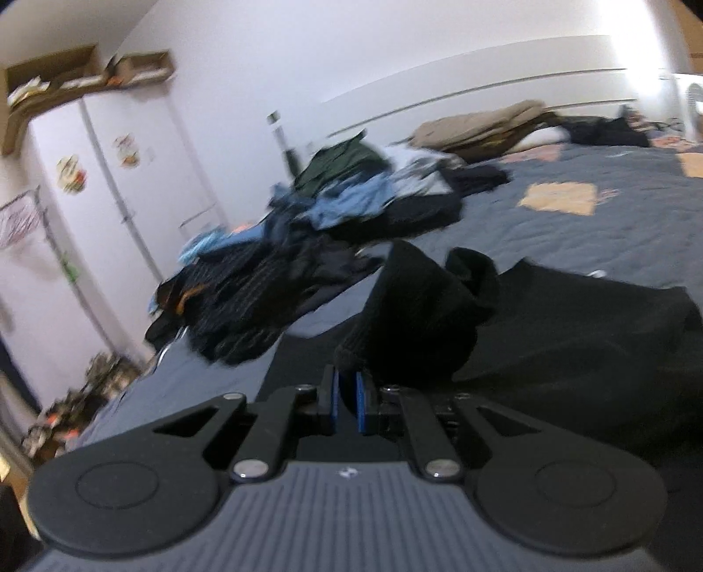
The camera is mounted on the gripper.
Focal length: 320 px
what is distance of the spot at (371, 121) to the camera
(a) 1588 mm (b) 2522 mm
a
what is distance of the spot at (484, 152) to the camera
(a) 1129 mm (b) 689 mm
a
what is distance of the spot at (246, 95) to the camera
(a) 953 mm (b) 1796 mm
b
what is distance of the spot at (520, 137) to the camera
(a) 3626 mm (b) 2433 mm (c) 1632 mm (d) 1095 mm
d
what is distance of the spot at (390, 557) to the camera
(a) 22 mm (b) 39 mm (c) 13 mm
b
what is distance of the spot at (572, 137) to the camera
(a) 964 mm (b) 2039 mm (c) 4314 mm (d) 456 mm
a
